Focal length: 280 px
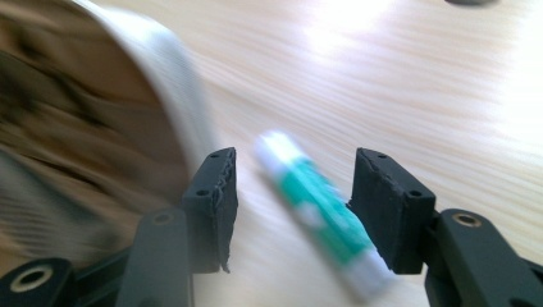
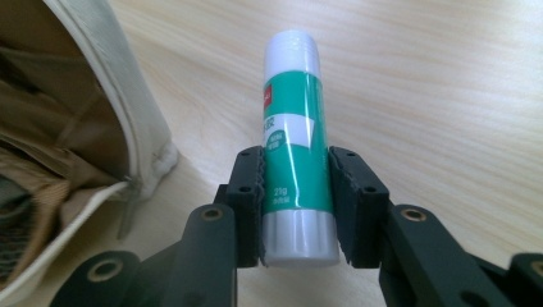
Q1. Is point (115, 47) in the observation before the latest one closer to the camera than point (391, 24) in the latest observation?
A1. yes

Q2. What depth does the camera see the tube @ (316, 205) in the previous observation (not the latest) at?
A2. approximately 0.139 m

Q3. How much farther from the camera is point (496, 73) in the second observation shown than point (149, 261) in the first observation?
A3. 0.130 m

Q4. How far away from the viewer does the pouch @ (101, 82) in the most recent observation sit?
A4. approximately 0.103 m

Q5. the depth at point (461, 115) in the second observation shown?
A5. approximately 0.167 m

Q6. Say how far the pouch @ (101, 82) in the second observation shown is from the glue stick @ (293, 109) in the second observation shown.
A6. approximately 0.073 m

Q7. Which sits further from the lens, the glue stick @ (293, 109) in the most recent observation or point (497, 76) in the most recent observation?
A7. point (497, 76) in the most recent observation

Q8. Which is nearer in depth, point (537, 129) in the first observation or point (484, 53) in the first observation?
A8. point (537, 129) in the first observation

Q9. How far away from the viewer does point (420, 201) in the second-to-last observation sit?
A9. approximately 0.069 m

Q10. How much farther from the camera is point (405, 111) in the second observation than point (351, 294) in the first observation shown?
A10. 0.036 m

